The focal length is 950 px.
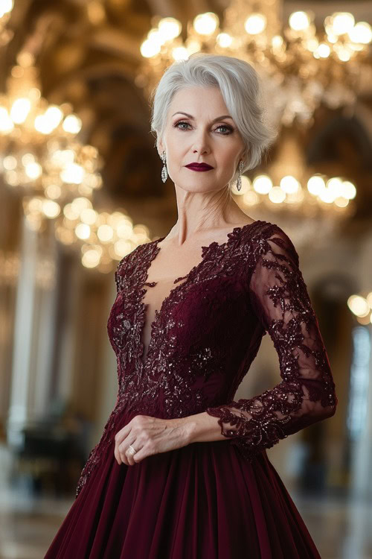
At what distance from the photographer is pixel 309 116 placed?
36.1 feet

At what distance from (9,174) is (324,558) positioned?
5265 mm

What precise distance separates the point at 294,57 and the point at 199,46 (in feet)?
3.43

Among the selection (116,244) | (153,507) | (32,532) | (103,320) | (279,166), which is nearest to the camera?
(153,507)

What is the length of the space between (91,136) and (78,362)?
6067mm

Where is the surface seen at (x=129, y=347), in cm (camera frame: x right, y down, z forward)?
(-14, 17, 234)

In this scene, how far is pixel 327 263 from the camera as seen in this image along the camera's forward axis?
2620 cm

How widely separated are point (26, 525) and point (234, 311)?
916 centimetres

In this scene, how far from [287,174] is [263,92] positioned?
11.5 meters

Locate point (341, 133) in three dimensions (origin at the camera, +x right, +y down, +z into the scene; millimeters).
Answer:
(3588, -3348, 21812)

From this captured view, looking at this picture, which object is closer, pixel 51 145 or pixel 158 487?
pixel 158 487

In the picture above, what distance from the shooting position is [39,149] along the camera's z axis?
1020 centimetres

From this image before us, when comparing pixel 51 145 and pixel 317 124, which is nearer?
pixel 51 145

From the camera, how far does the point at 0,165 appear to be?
10203 millimetres

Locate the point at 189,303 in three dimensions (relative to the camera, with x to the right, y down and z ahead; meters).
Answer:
(0.01, 0.06, 2.20)

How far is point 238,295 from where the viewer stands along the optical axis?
2207 mm

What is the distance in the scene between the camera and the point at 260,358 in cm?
2095

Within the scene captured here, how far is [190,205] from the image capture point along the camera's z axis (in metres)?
2.37

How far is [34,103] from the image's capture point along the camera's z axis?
1025 centimetres

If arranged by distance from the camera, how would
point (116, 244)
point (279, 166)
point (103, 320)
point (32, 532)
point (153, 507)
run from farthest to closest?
point (103, 320) → point (116, 244) → point (279, 166) → point (32, 532) → point (153, 507)

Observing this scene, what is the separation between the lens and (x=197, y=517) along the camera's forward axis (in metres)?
2.11

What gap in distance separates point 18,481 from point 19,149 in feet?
23.7

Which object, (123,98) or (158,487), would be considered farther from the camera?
(123,98)
